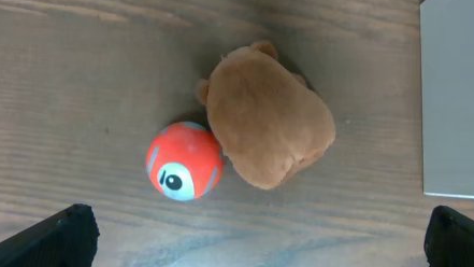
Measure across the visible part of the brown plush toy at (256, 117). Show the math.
Real size ≈ 7.2 cm
Edges: (220, 142), (306, 84)
Size in pixels = √((306 - 220)² + (142 - 84)²) = 104 px
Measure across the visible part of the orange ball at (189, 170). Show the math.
Real size ≈ 5.7 cm
Edges: (163, 130), (205, 193)
Size in pixels = √((205 - 163)² + (193 - 130)²) = 76 px
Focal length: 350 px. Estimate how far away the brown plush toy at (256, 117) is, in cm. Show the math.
Distance from the camera = focal length × real size / size in pixels = 350 × 7.2 / 104 = 24.2 cm
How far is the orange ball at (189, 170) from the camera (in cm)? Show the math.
Distance from the camera = focal length × real size / size in pixels = 350 × 5.7 / 76 = 26.2 cm
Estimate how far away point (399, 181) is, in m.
0.309
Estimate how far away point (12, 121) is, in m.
0.299
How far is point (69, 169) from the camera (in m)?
0.293
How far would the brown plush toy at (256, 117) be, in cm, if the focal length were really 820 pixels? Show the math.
Distance from the camera = focal length × real size / size in pixels = 820 × 7.2 / 104 = 56.8 cm
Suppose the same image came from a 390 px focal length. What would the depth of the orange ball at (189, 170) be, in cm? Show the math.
Distance from the camera = focal length × real size / size in pixels = 390 × 5.7 / 76 = 29.2 cm
